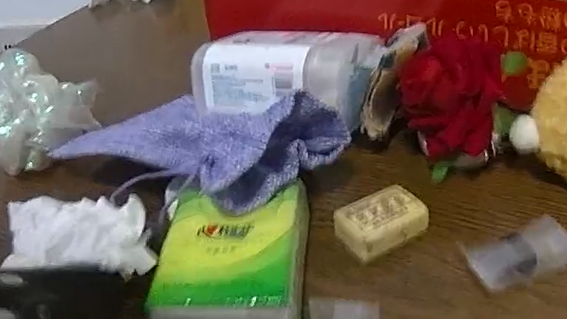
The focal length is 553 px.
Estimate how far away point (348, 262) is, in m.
0.212
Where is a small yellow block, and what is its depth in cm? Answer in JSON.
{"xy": [382, 222], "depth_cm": 21.4}
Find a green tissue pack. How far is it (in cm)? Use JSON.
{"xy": [232, 270], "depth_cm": 18.1}
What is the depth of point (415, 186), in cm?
24.8
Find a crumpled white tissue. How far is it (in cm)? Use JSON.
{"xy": [73, 230], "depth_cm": 17.8}
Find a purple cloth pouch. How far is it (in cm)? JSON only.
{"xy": [229, 140], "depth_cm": 20.0}
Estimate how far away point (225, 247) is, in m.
0.190
